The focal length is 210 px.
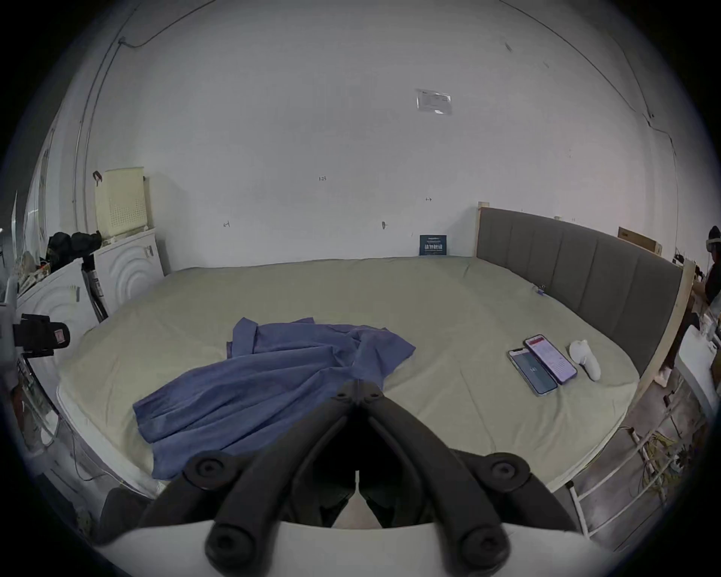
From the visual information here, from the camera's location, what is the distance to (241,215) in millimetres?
1114

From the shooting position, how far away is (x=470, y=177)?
1.083 meters

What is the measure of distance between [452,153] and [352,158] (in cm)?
59.6

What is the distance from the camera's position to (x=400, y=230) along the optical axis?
120.4cm

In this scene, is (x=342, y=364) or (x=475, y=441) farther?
(x=342, y=364)

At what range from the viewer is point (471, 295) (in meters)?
0.678

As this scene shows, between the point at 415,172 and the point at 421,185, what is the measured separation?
0.084 meters

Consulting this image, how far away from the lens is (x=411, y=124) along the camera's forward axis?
3.140ft

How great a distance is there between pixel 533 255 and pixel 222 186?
1657 millimetres

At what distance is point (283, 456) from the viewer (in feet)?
0.164

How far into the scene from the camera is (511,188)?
109.8cm

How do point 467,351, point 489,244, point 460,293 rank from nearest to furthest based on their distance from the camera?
point 467,351
point 460,293
point 489,244

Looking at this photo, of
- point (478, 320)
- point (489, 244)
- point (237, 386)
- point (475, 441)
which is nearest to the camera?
point (475, 441)

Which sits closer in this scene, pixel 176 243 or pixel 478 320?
pixel 478 320

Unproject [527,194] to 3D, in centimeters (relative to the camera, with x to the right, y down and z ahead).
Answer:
(117.6, -66.5, 111.1)

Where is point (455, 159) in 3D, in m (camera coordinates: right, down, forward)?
(0.566, -0.768, 1.041)

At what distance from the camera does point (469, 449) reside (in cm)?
23.5

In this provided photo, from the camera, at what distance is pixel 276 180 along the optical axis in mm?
1053

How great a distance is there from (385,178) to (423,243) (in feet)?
1.443

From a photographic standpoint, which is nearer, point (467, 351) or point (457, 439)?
point (457, 439)

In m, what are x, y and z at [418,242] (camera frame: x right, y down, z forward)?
(0.348, -0.282, 1.234)

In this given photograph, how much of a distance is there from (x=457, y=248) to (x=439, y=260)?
0.281 metres

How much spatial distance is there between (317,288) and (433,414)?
0.607 metres
